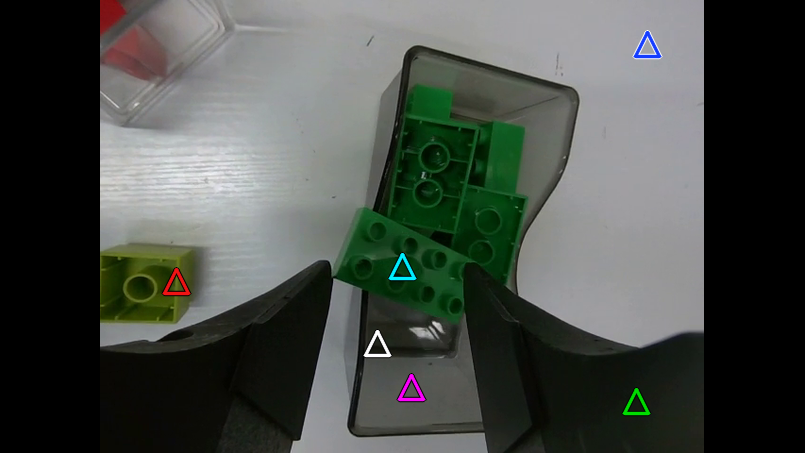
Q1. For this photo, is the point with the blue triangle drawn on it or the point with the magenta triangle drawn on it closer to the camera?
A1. The point with the magenta triangle drawn on it.

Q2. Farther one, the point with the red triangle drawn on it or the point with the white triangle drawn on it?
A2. The point with the white triangle drawn on it.

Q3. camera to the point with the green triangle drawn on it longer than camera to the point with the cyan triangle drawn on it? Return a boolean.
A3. False

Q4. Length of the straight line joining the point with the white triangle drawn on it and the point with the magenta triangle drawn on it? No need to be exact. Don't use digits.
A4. Four centimetres.

